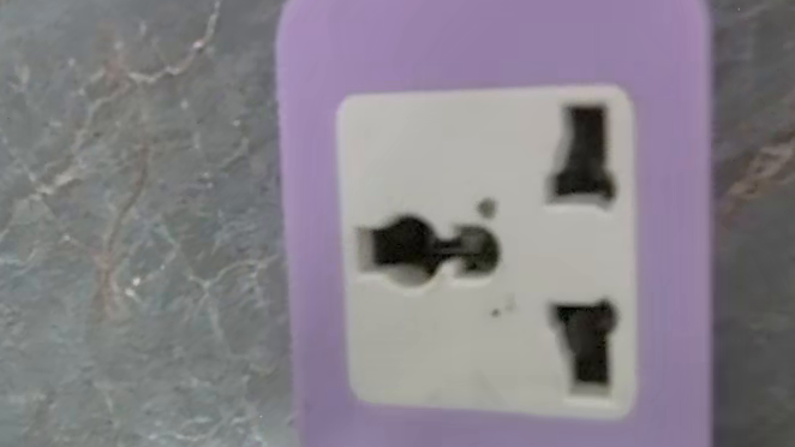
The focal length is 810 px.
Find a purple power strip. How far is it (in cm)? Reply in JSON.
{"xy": [562, 12], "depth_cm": 8.8}
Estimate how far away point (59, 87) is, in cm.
13.7
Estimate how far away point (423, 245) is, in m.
0.100
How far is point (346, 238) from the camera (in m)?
0.099
